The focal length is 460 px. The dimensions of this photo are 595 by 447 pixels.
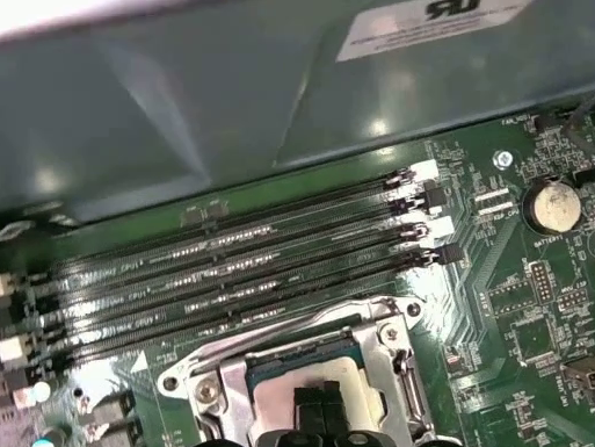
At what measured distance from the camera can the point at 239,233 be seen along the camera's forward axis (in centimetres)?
16.9

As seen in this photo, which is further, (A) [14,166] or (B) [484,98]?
(B) [484,98]

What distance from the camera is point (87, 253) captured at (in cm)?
16.2

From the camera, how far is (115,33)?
5.0 centimetres

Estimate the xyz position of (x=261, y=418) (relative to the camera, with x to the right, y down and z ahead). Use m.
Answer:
(-0.013, 0.069, 0.161)

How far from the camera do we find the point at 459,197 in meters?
0.182

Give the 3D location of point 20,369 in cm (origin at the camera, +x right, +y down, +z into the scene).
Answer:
(-8.7, 4.6, 14.2)

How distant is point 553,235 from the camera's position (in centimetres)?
18.5

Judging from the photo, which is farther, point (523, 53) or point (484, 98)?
point (484, 98)

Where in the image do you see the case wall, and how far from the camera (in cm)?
(213, 93), 7.4 cm

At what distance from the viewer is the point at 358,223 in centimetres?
17.4

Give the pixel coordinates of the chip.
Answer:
(291,366)

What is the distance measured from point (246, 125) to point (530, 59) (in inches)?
2.63

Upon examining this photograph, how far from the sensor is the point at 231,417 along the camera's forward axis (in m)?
0.162

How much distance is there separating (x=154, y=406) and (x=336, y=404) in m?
0.067

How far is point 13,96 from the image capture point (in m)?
0.060

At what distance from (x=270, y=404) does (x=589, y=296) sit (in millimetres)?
135

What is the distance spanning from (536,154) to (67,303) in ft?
0.616

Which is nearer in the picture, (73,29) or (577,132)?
(73,29)
